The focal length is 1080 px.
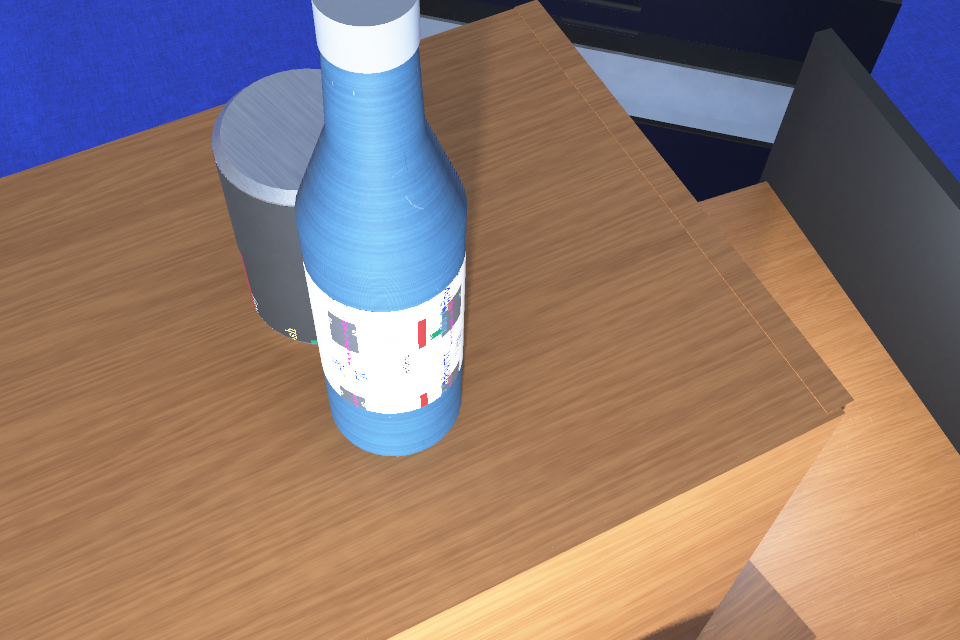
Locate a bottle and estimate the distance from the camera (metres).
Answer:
(382, 235), 0.349 metres

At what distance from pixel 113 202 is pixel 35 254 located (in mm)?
46

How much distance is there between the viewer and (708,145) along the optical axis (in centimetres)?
169.5

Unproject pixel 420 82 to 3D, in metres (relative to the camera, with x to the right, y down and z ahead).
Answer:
(-0.018, -0.071, 0.323)

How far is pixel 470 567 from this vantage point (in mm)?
447

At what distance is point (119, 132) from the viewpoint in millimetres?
2231

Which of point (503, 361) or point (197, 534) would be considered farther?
point (503, 361)

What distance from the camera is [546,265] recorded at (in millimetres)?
533

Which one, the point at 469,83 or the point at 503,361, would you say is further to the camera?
the point at 469,83

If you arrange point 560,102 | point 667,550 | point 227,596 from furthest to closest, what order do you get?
point 560,102 > point 667,550 > point 227,596

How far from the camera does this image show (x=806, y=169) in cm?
121.9

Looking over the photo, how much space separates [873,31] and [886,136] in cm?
46.9

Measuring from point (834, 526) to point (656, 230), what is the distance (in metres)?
0.631

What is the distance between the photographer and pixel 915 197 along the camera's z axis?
1054 mm

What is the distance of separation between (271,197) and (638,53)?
1.447 m

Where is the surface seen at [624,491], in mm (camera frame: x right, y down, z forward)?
(63, 75, 468)

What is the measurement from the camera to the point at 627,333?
0.513 meters

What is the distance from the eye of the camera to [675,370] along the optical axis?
1.647ft
